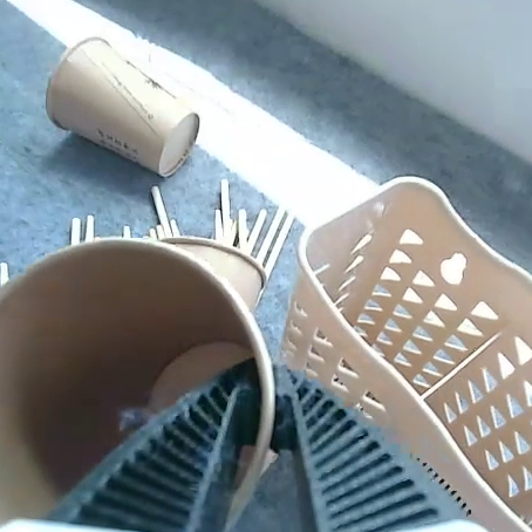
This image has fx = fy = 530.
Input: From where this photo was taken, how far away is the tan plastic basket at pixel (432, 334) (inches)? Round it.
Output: 11 inches
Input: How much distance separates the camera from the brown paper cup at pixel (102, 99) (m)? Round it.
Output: 0.36 meters
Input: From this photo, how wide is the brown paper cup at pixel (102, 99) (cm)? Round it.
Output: 6 centimeters
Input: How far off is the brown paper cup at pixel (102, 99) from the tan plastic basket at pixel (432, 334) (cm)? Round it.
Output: 27 centimeters
